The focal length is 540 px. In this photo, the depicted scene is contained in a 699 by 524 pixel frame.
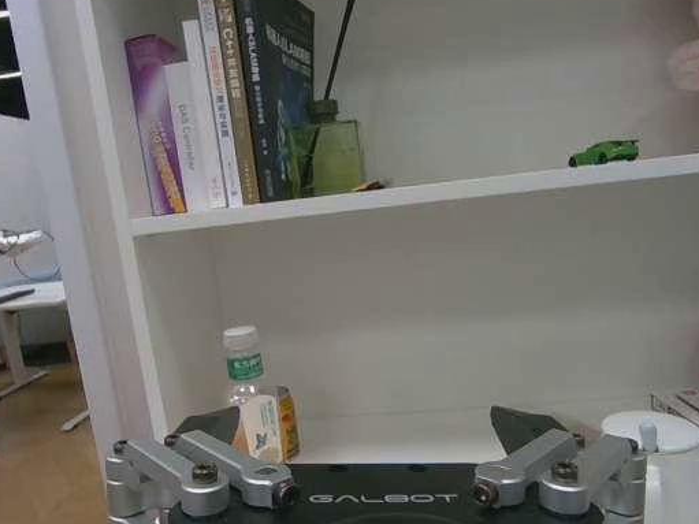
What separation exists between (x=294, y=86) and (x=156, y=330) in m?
0.36

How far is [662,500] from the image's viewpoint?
1.535ft

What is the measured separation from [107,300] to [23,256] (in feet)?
11.53

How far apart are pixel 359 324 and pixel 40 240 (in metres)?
2.64

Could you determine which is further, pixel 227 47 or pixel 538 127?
pixel 538 127

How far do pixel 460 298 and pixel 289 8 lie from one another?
0.46 m

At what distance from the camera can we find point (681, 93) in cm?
74.3

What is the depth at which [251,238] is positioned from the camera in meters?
0.83

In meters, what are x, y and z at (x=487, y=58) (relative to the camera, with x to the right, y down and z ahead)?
(0.190, -0.280, 0.762)

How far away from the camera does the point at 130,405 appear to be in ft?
2.92

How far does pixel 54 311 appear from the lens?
4331 millimetres

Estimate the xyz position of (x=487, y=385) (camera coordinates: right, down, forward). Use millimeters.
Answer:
(212, 190, 821)

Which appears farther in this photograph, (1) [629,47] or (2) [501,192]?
(1) [629,47]

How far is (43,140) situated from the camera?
0.83 metres

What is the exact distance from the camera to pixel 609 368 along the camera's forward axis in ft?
2.63

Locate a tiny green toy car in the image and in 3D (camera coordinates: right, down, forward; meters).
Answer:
(603, 152), at (0.271, -0.116, 0.585)

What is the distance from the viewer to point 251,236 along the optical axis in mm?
825

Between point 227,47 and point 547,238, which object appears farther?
point 547,238
